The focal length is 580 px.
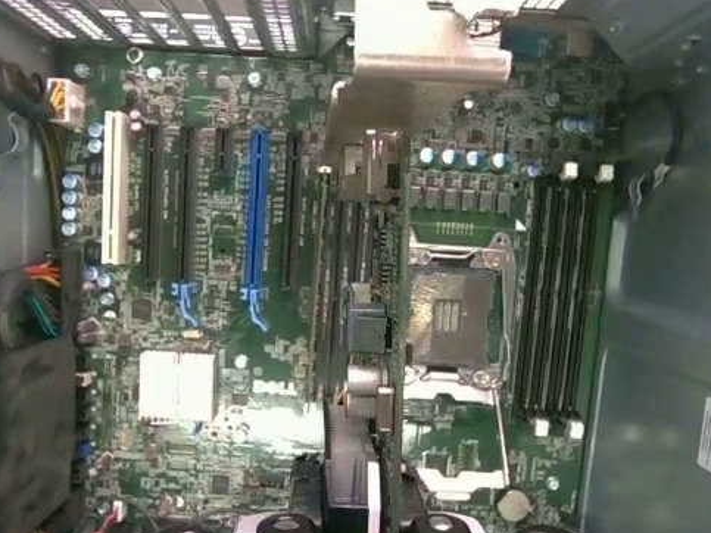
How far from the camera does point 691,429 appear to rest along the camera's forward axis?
0.256m

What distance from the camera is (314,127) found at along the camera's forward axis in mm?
337

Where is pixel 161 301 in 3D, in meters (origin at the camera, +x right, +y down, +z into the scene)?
(-0.115, 0.021, 0.338)

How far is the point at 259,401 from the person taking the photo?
34.4cm

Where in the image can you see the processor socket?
(449,308)

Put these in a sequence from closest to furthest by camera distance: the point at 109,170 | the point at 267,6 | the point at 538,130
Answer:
the point at 267,6 → the point at 109,170 → the point at 538,130

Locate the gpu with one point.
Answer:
[352,293]

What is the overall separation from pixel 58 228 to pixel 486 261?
0.251 m

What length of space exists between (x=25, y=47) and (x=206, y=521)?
290 mm

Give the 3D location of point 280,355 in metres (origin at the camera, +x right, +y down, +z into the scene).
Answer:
(-0.045, 0.053, 0.343)

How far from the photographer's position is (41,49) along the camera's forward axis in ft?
1.037

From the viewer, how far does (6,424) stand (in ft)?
0.819

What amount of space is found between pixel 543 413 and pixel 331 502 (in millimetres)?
259

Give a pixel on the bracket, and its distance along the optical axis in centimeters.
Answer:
(430,44), 9.1 centimeters

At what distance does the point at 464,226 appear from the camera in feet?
1.124

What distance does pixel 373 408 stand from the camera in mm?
134

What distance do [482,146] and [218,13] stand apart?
160 mm

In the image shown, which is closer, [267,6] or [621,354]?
[267,6]

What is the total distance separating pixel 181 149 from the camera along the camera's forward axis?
32.7 centimetres

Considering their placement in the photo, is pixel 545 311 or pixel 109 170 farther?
pixel 545 311
